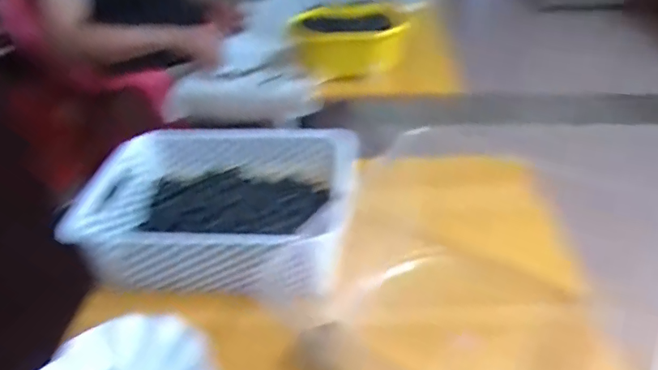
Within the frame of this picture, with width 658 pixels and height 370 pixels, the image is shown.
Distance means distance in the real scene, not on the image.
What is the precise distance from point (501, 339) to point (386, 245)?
19.3cm

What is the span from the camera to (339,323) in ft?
1.628

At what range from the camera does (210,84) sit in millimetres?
1018

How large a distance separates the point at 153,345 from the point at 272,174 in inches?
10.91

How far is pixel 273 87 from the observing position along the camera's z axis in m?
1.002

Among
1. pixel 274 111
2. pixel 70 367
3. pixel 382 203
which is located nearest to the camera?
pixel 70 367

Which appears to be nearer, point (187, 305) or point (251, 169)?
point (187, 305)

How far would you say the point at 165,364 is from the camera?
1.597ft

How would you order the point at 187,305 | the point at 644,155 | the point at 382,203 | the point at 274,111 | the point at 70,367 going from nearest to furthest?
the point at 70,367 < the point at 187,305 < the point at 382,203 < the point at 274,111 < the point at 644,155

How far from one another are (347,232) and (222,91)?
22.08 inches

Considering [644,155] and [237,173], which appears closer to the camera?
[237,173]

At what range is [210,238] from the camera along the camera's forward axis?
0.498 meters

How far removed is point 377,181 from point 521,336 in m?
0.262

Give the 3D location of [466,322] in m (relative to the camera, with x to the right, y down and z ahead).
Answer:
(0.161, 0.161, 0.549)

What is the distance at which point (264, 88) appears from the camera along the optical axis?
0.999 metres

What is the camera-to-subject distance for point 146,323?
1.738ft

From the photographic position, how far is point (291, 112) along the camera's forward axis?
102.8 centimetres

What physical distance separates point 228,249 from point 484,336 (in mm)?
311

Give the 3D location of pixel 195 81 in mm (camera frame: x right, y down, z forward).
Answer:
(-279, -216, 980)

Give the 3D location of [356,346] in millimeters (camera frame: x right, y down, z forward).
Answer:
(29, 169, 491)

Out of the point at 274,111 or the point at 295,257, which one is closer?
the point at 295,257

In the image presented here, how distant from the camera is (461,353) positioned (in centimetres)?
52.8

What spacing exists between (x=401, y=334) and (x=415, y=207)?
0.202 metres
